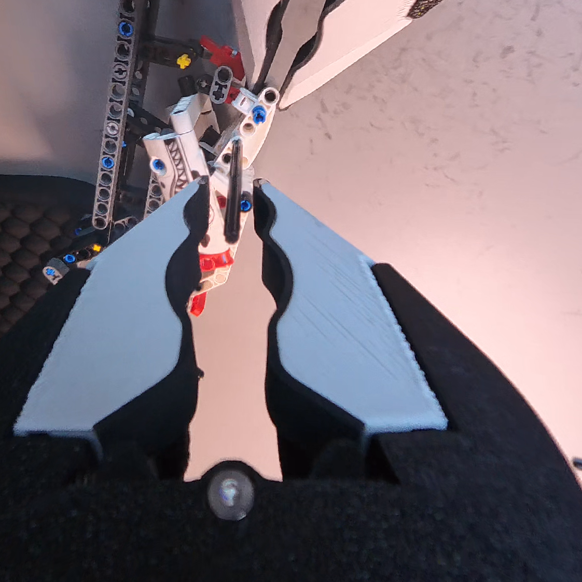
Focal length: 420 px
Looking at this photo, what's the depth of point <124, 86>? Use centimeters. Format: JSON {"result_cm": 15.2}
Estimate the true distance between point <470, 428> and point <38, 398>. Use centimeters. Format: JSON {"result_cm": 6.7}
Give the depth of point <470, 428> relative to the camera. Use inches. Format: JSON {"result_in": 2.8}
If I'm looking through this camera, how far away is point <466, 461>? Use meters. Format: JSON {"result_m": 0.068}
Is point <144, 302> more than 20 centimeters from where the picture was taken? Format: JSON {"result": false}
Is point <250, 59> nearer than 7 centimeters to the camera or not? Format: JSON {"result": false}
